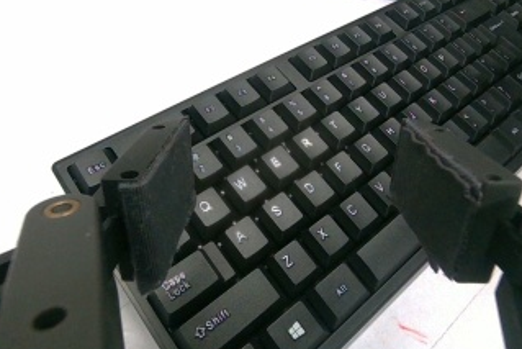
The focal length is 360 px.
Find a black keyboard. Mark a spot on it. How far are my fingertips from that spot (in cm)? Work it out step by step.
Where the fingertips would meet: at (285, 161), depth ≈ 10.8 cm
Black keyboard: at (473, 58), depth ≈ 22.1 cm
Forward = object depth - fingertip depth = 22.1 - 10.8 = 11.3 cm
Right of the fingertips ≈ 12.3 cm
Down from the fingertips ≈ -7.0 cm
Straight-line distance = sqrt(forward^2 + right^2 + down^2) = sqrt(11.3^2 + 12.3^2 + (-7.0)^2) = 18.1 cm
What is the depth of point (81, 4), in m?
0.218
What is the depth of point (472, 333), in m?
0.156
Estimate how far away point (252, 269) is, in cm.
14.0
